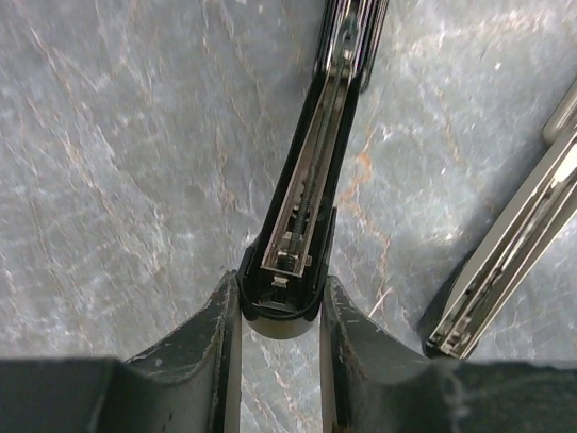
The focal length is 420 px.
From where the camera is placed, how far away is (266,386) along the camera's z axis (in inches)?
10.65

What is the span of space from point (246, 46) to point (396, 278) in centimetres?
16.2

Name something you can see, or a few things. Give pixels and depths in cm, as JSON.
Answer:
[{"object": "open metal channel", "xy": [310, 178], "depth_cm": 16.1}]

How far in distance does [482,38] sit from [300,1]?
0.102 metres

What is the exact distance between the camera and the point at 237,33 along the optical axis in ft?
0.791

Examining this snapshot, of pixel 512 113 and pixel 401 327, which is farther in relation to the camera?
pixel 401 327

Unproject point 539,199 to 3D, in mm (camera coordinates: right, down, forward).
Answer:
(131, -9, 216)

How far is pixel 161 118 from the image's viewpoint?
0.253m

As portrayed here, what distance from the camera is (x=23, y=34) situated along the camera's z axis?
255 millimetres

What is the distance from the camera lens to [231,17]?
240 millimetres

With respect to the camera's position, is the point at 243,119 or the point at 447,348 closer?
the point at 447,348

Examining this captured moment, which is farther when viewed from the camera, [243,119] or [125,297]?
[125,297]

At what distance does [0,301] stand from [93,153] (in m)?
0.126

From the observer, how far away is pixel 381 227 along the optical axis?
9.76 inches

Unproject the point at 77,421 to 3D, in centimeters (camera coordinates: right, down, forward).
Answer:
(-1.7, 1.6, 3.2)

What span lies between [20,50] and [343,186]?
8.37 inches

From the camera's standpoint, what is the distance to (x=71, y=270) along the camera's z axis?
273mm

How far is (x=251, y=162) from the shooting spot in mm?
251
